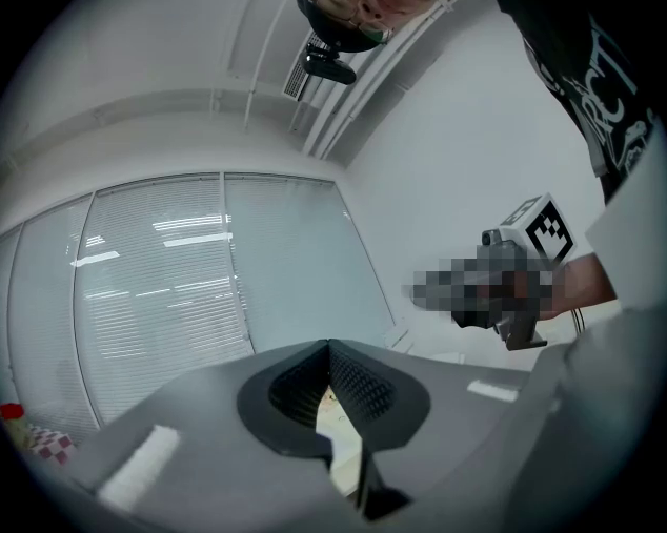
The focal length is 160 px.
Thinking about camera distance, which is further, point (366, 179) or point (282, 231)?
point (366, 179)

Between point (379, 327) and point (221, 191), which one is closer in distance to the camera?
point (221, 191)

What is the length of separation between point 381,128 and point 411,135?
1.254 feet

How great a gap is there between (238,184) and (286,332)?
44.55 inches

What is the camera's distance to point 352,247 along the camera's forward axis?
1.366 meters

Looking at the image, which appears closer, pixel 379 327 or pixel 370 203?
pixel 379 327

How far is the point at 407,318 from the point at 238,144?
2.192m

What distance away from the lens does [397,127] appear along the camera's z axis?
1.169 m

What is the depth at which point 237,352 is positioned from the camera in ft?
2.258

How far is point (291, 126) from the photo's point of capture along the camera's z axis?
1533 mm

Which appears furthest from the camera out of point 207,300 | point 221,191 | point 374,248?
point 374,248

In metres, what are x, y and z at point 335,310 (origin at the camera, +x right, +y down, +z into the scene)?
(0.011, 0.304, 1.064)

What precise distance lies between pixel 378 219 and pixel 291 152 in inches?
45.11

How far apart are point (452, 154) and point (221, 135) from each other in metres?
2.022

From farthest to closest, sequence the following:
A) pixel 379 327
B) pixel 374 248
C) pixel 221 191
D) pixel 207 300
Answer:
pixel 374 248 → pixel 379 327 → pixel 221 191 → pixel 207 300

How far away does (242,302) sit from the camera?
80.1 centimetres

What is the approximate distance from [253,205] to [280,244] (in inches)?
14.59

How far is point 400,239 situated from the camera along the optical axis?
127.7cm

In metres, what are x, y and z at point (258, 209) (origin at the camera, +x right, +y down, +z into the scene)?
(-0.544, -0.412, 1.049)

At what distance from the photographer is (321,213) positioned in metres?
1.334

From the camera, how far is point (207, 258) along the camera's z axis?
0.771 metres

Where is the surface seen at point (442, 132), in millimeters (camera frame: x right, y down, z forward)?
(876, -1074, 894)

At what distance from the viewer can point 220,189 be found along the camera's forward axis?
929 millimetres
